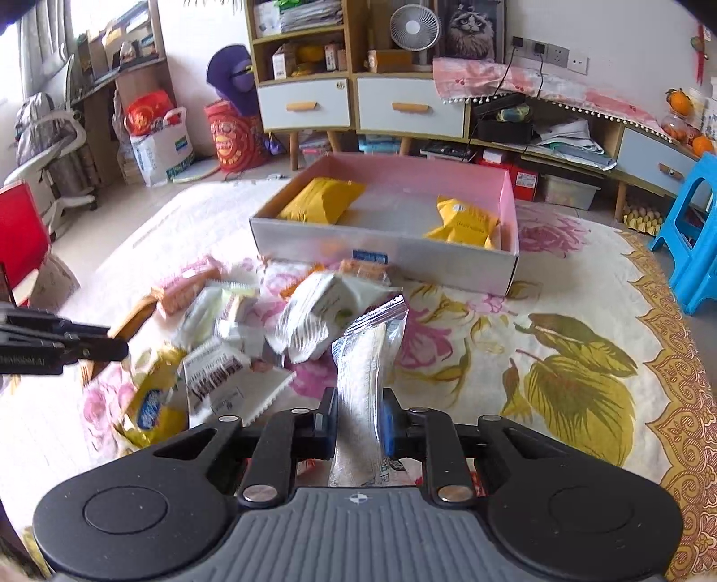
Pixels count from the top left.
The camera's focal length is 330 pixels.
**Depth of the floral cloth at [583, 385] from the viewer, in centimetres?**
It's about 21.0 cm away.

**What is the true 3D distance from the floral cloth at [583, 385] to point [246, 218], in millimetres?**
Close to 420 mm.

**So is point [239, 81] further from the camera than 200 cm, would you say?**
No.

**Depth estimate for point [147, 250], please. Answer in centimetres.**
I'd say 39.1 cm.

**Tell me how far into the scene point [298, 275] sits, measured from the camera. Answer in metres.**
Roughly 0.316 m.

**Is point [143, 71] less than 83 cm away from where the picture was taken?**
No.

